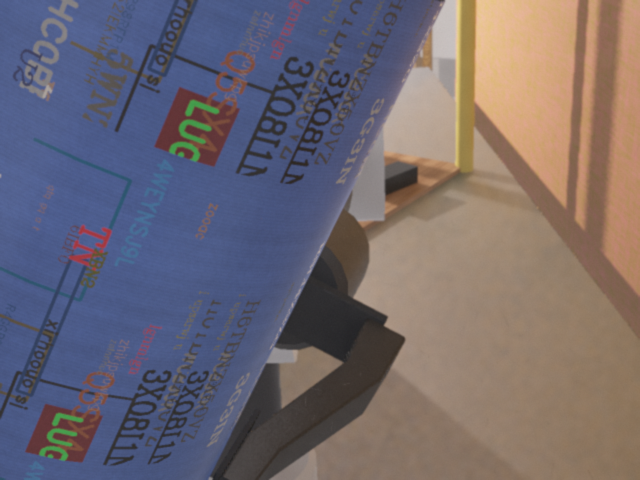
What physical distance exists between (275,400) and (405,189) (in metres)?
0.53

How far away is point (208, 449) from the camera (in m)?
0.19

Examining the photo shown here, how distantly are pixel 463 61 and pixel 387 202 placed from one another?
175 mm

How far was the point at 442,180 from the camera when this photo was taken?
1101mm

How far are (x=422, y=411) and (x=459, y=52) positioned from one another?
49.9 cm

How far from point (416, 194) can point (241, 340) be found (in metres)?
0.89

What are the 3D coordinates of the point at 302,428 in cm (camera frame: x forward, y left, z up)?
(25.6, 0.4, -4.7)

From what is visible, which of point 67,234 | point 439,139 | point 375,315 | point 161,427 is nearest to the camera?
point 67,234

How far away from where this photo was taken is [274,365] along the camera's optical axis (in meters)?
0.57

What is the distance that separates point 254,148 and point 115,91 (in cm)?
2.2

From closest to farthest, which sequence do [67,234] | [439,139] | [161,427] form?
[67,234]
[161,427]
[439,139]

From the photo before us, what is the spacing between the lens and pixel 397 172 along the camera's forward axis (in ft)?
3.51

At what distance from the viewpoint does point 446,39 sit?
2858mm

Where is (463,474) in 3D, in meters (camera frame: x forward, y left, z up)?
(0.634, -0.088, -0.144)

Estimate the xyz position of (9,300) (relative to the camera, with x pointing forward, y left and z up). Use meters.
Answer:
(0.157, 0.047, -0.009)

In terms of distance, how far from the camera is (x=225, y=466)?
8.93 inches

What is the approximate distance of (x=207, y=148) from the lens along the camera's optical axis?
5.99 inches

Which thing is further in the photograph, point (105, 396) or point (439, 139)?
point (439, 139)

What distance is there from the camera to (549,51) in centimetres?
110.3

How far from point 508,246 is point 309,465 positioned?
415 mm

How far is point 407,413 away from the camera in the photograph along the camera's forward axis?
69.9cm

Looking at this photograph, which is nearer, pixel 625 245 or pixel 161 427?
pixel 161 427
